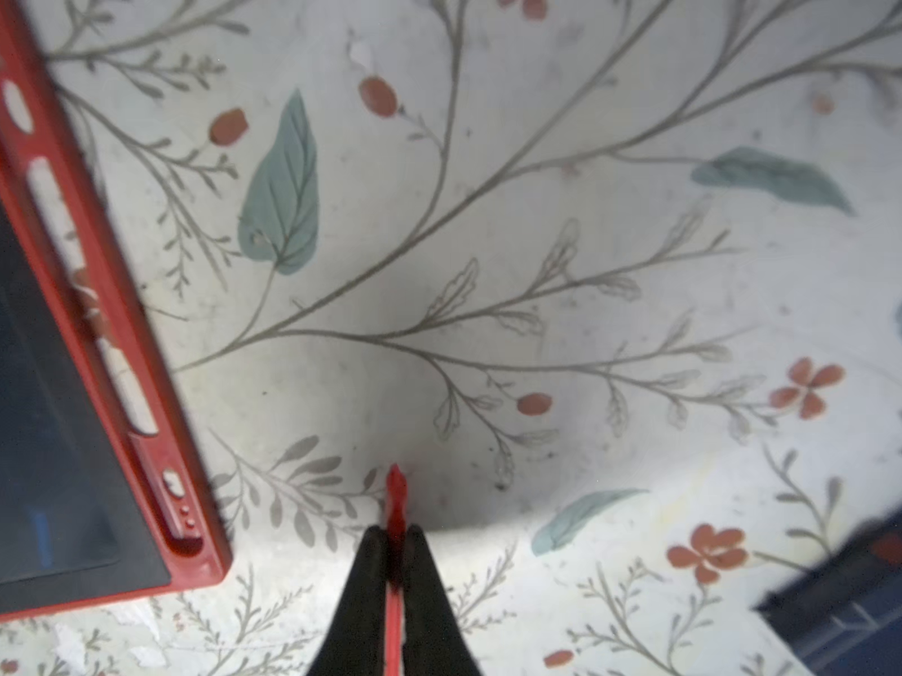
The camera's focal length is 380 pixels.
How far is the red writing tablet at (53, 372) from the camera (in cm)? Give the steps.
Real span ≈ 12.7 cm
Opposite edges: (53, 89), (53, 612)
Span in the image = 612 - 89 = 523 px
Distance = focal length * real span / span in the image = 380 * 12.7 / 523 = 9.2 cm
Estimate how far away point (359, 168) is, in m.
0.078
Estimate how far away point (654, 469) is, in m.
0.095
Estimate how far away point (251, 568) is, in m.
0.106
